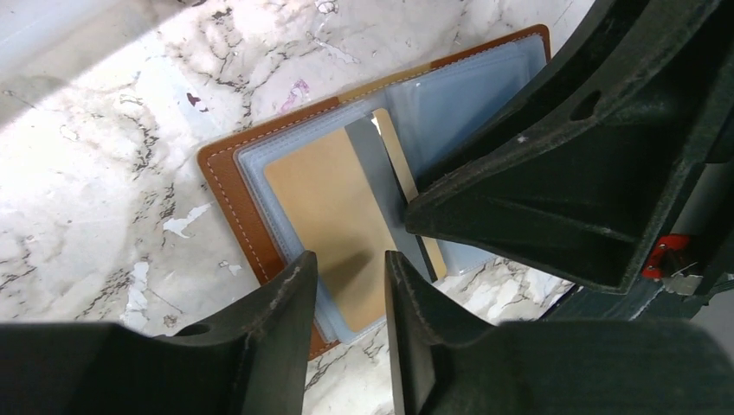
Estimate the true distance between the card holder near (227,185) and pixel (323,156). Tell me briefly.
distance from the card holder near (227,185) to pixel (323,156) is roughly 4 cm
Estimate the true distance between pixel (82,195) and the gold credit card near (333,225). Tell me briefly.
distance from pixel (82,195) to the gold credit card near (333,225) is roughly 9 cm
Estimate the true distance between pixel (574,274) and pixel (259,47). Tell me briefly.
distance from pixel (574,274) to pixel (259,47) is roughly 14 cm
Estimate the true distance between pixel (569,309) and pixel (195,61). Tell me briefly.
distance from pixel (569,309) to pixel (195,61) is roughly 26 cm
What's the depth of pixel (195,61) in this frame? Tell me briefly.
The distance between the lens and pixel (195,61) is 13 cm.
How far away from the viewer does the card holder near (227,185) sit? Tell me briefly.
The estimated depth of the card holder near (227,185) from the camera is 14 cm.
